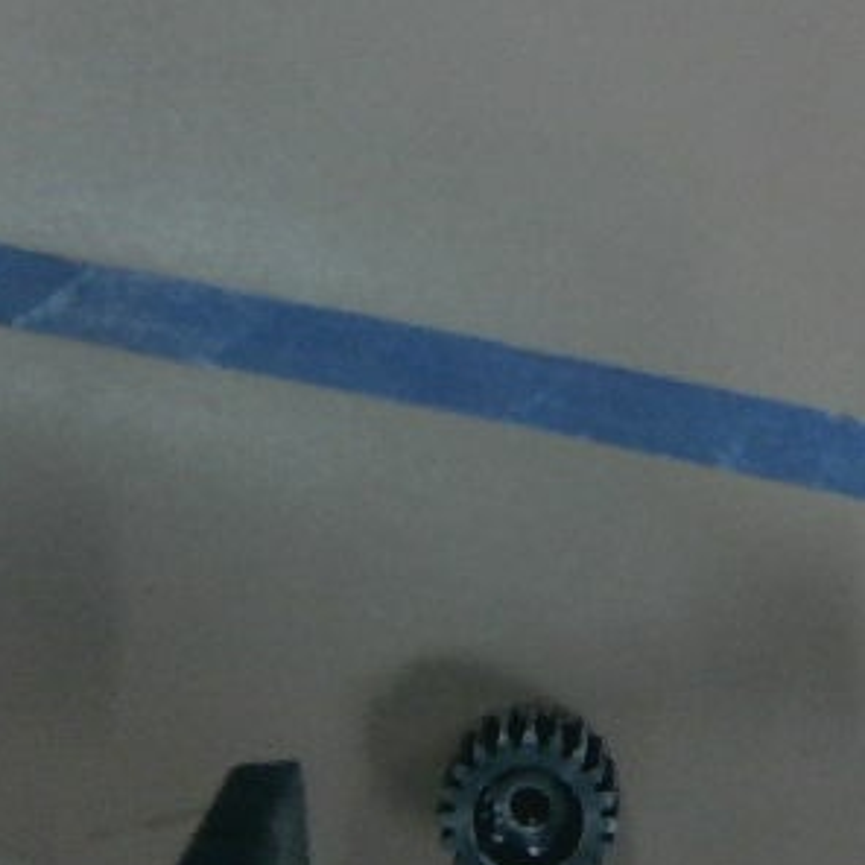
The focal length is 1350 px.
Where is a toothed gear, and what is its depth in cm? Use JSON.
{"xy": [527, 793], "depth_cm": 16.9}
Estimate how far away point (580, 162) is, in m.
0.172
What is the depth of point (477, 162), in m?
0.172
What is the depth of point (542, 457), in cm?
17.2
